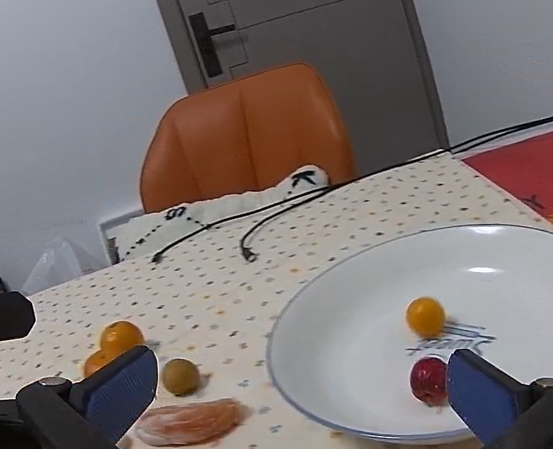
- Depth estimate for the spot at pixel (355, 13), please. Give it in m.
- 1.749 m
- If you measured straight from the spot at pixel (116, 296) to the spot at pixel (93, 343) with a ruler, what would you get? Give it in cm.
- 10.3 cm
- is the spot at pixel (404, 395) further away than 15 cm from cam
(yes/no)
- Yes
